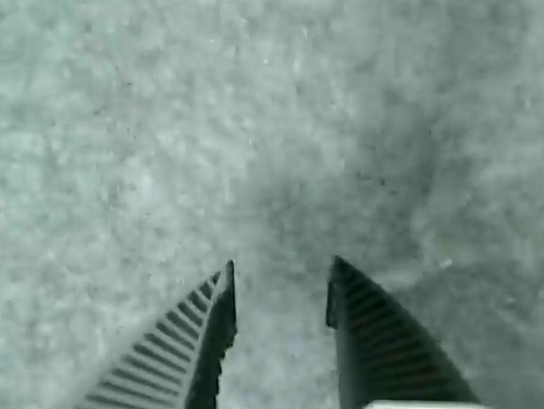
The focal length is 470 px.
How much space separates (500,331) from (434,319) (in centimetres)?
1.9

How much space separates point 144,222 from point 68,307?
0.035 meters

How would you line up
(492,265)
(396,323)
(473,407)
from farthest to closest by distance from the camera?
(492,265) > (396,323) > (473,407)

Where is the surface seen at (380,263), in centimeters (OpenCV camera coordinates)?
(3.2, 1.8, 14.0)

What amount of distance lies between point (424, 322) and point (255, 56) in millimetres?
94

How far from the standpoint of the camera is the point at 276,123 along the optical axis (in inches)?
5.56

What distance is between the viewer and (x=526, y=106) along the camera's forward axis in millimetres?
137

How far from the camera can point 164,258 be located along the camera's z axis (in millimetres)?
143

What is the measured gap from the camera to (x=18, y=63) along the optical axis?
0.148 metres

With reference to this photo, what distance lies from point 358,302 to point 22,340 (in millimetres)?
106

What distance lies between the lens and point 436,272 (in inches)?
5.42

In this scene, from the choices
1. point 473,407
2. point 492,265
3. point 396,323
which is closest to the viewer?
point 473,407

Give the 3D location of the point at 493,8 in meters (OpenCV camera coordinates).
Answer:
(0.064, -0.057, 0.137)

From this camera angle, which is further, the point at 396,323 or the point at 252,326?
the point at 252,326

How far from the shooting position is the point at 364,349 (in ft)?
0.307

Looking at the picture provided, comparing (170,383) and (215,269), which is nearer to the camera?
(170,383)

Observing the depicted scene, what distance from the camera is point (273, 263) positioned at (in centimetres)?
14.2

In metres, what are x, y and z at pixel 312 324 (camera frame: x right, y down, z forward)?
(0.012, 0.036, 0.141)

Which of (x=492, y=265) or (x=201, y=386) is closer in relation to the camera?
(x=201, y=386)

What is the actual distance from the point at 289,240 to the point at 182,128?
0.047 metres

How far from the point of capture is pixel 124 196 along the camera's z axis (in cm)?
14.4

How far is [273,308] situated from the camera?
0.467 feet

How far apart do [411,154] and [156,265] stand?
0.083m
